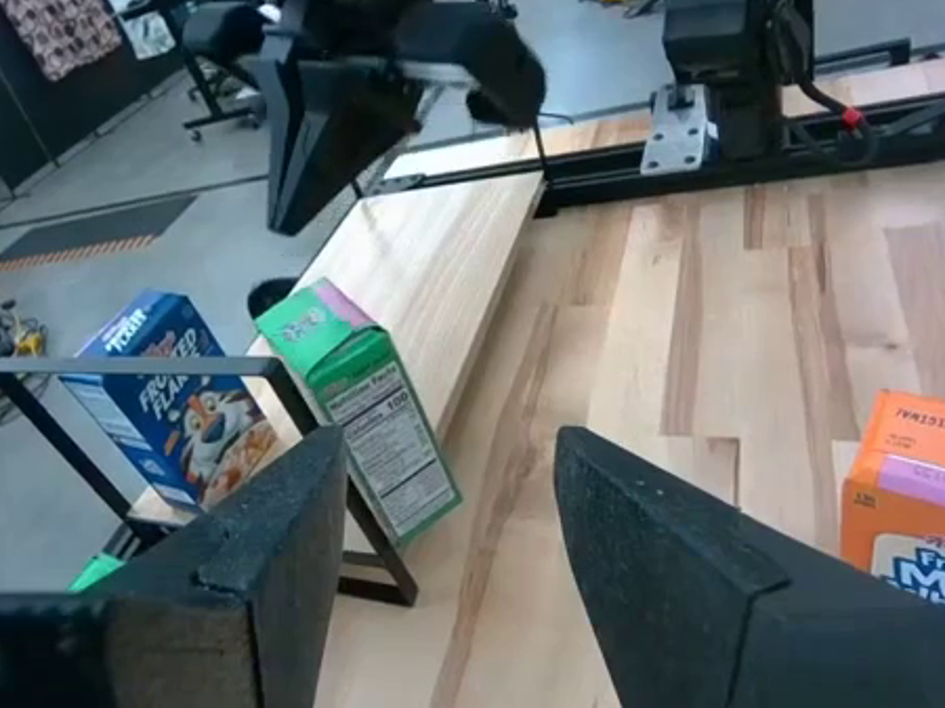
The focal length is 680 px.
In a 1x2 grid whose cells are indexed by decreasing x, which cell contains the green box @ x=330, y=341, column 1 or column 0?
column 1

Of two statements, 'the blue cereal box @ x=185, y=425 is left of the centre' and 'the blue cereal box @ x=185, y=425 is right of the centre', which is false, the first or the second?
the second

